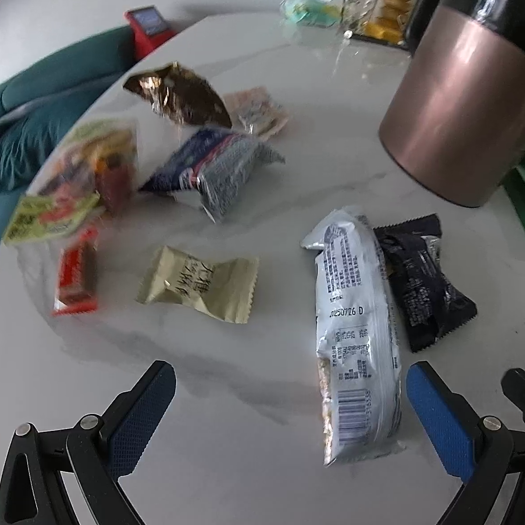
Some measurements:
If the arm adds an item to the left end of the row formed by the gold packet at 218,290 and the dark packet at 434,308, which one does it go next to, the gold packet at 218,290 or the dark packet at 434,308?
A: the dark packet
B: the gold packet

B

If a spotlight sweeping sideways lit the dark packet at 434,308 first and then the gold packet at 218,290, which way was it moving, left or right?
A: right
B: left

B

